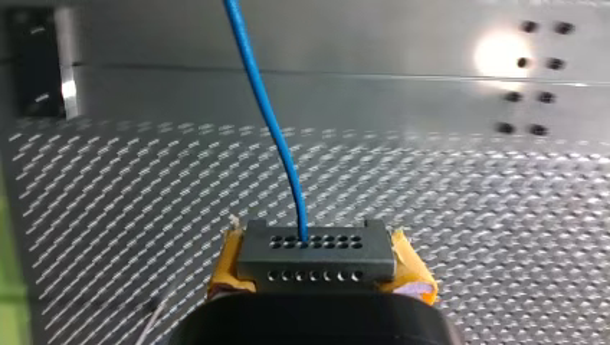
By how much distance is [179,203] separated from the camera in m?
0.45

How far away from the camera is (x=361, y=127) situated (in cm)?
41.4

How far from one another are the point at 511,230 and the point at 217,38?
1.130 feet

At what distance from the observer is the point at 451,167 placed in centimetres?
42.4

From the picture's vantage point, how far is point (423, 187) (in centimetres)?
43.2

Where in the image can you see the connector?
[317,252]

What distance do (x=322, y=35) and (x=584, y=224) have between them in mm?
322

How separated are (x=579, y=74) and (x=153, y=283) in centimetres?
47.3

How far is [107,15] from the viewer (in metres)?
0.39

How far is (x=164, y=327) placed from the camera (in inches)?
19.69

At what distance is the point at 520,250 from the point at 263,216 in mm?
268

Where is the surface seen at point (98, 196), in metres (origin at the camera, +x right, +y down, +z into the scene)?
(-0.215, 0.012, 0.449)

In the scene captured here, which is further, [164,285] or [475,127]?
[164,285]

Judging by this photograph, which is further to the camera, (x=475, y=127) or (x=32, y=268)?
(x=32, y=268)

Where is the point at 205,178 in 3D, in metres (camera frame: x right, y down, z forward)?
(-0.103, -0.006, 0.438)

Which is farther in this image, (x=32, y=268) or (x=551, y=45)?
(x=32, y=268)

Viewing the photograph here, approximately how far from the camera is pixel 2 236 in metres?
0.47

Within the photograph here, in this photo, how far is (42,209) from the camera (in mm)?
456
